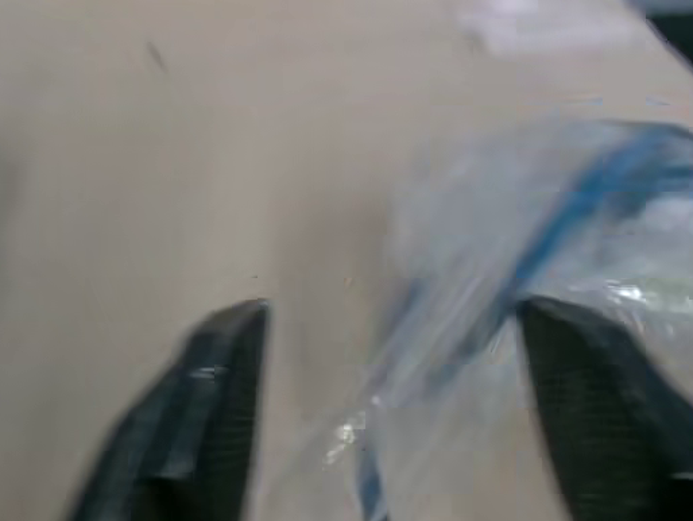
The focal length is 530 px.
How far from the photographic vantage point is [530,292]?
108mm

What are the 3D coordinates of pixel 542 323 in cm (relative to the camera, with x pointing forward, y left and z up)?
(9.3, -3.4, -1.1)

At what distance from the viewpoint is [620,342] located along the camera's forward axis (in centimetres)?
7.7

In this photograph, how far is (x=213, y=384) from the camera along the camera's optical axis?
0.234 feet

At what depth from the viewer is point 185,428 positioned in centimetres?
6.5

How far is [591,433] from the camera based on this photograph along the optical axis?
7.6cm

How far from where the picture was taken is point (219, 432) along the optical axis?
0.228 ft

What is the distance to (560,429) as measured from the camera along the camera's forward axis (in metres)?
0.085

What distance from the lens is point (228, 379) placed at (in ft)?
0.243

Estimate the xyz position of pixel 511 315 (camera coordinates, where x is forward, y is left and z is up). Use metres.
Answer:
(0.112, -0.034, -0.011)

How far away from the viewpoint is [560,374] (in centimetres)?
8.6

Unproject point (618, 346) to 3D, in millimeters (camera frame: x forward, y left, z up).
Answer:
(76, -39, -12)
